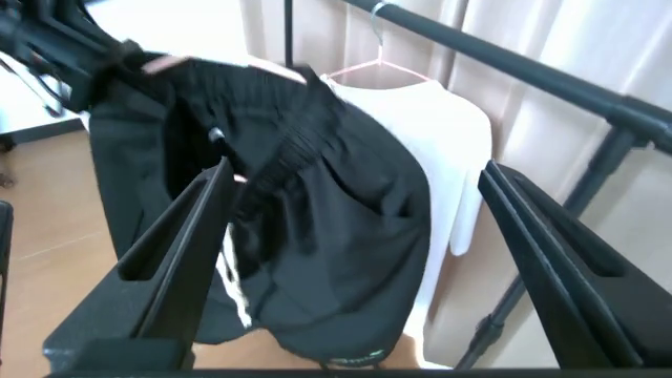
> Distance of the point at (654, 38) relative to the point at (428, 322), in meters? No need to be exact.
0.98 m
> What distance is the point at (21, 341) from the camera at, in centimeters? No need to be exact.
118 cm
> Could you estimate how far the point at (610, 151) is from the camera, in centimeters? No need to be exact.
29 cm
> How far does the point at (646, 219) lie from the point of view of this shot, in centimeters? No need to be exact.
50 cm
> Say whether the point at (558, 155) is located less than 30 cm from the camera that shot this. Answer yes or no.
No
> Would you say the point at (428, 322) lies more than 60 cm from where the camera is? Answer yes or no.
Yes
